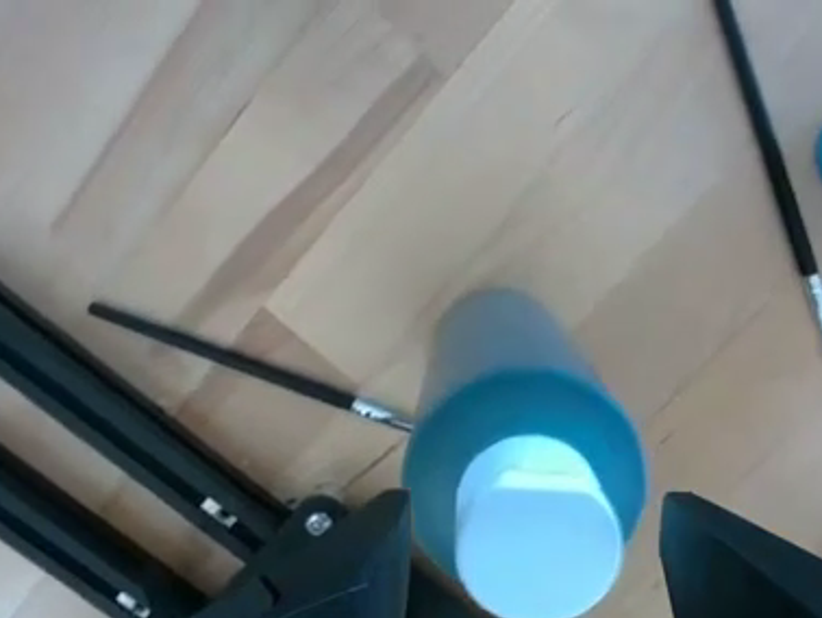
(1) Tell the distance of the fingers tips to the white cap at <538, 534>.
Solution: 0.3 centimetres
